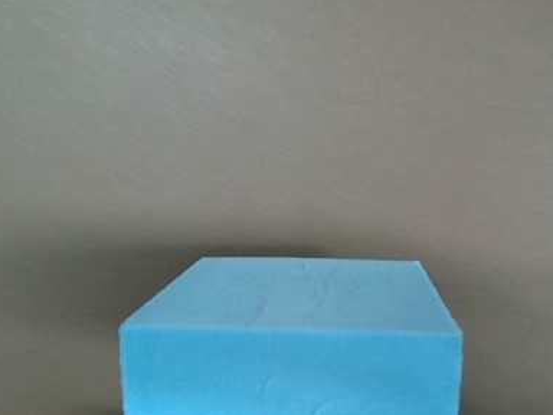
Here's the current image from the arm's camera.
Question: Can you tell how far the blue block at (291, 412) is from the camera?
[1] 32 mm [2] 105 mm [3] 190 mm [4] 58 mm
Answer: [2]

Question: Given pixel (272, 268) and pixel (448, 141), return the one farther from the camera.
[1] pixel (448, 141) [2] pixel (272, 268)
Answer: [1]

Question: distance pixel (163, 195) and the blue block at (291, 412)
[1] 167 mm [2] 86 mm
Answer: [2]

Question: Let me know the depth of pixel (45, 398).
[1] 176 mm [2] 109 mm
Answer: [1]

